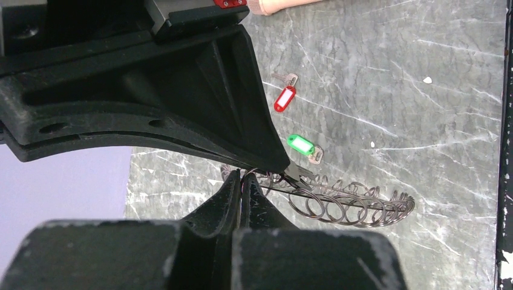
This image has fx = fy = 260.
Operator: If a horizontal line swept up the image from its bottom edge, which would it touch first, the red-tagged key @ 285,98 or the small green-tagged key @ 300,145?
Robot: the small green-tagged key
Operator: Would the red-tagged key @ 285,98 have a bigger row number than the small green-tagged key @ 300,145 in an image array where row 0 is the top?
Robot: no
